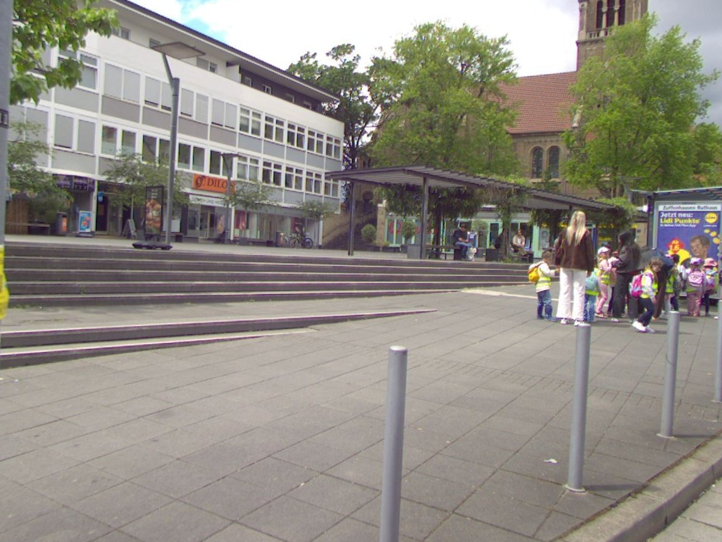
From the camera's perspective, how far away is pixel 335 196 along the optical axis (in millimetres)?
55725

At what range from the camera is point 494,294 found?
14.5 meters

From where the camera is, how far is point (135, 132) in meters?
35.4

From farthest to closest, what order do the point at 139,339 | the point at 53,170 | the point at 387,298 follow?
the point at 53,170 > the point at 387,298 > the point at 139,339

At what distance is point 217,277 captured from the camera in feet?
35.6

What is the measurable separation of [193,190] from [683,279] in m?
32.6

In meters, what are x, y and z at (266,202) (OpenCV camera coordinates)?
(-6.08, -4.22, 39.46)

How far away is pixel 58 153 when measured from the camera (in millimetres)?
30851

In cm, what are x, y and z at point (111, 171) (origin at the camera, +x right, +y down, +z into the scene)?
(-1406, -540, 3373)

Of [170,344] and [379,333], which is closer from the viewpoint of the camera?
[170,344]

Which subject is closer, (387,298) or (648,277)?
(648,277)

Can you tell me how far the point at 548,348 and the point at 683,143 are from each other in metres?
43.9

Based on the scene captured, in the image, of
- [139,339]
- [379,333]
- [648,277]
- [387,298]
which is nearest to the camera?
[139,339]

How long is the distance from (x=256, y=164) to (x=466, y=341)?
39.5 m

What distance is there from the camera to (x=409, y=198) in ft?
73.9

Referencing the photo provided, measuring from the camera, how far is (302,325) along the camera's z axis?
9026 millimetres

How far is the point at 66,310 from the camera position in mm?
7578

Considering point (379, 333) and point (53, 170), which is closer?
point (379, 333)

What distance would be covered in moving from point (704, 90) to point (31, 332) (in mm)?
54163

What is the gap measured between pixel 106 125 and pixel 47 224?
1116 centimetres

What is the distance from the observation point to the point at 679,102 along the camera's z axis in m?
46.9

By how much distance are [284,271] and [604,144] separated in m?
40.7

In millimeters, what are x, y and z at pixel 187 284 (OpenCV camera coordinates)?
(-2832, 214, 9980)
